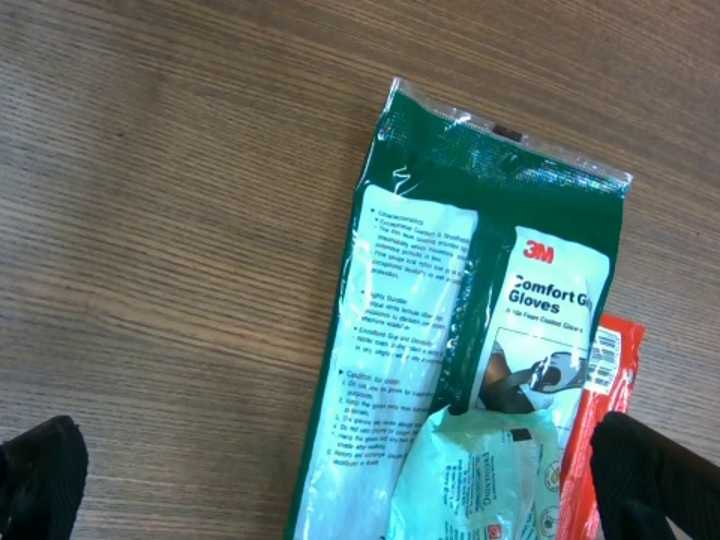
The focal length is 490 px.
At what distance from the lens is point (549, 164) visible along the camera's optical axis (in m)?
0.224

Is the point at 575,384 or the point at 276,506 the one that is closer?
the point at 276,506

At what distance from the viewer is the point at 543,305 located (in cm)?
22.3

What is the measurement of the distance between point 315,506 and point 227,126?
156 millimetres

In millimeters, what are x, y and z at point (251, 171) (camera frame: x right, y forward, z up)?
(-45, 198, 40)

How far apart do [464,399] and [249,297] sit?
4.08 inches

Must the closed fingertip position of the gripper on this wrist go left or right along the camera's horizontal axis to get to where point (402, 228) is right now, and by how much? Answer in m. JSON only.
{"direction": "right", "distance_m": 0.022}

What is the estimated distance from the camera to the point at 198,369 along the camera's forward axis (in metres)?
0.193

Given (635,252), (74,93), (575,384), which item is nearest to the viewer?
(74,93)

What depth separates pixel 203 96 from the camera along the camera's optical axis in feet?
0.632

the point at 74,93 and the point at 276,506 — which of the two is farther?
the point at 276,506

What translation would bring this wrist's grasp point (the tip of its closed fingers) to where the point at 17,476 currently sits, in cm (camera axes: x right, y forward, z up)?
(-4.6, -2.6, 0.4)

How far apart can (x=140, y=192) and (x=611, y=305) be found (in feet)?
0.754

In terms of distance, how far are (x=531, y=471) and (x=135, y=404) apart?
158 millimetres

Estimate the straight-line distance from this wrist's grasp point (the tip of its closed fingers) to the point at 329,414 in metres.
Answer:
0.101

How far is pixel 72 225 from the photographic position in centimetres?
17.9

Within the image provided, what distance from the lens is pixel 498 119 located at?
23.3 centimetres

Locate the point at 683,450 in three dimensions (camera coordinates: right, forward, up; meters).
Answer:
(0.050, 0.077, -0.028)

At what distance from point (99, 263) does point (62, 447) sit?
0.118 metres

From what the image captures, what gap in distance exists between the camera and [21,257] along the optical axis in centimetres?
17.4

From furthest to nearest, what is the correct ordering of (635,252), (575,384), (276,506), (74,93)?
1. (635,252)
2. (575,384)
3. (276,506)
4. (74,93)

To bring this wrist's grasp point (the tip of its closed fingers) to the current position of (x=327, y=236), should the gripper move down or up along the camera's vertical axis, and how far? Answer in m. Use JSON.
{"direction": "up", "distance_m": 0.048}

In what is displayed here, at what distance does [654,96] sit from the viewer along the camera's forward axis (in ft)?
0.852

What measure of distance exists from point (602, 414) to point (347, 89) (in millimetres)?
199

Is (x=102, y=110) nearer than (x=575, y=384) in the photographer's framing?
Yes

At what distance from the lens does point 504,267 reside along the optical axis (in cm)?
21.7

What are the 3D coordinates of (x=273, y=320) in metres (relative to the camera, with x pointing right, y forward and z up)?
(-0.036, 0.202, -0.021)
